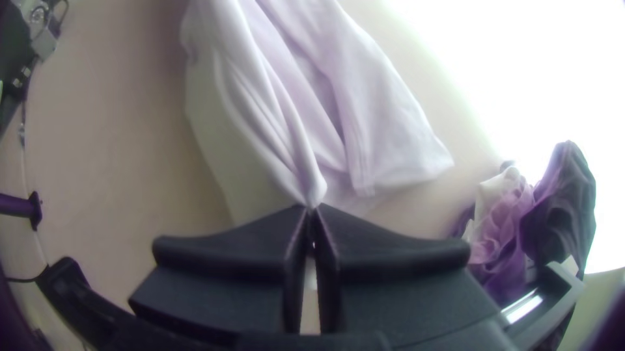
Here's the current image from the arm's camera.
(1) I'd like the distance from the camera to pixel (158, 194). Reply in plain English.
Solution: The z-distance from the camera to pixel (158, 194) is 18.2 centimeters.
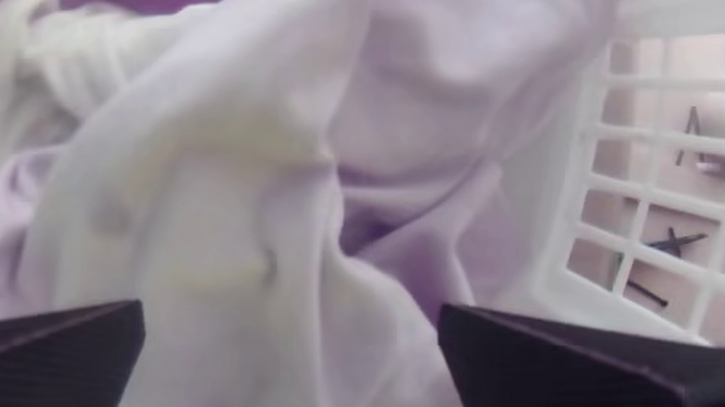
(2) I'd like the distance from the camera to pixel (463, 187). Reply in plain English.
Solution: The z-distance from the camera to pixel (463, 187) is 16.8 centimeters.
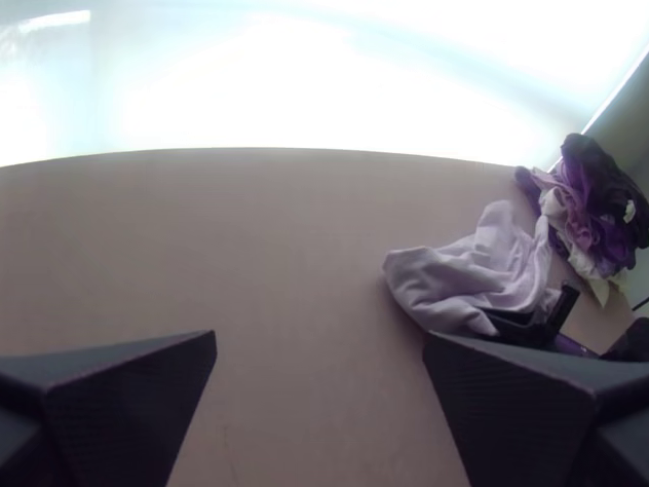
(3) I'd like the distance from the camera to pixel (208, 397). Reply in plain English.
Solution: The z-distance from the camera to pixel (208, 397) is 27.1 centimeters.
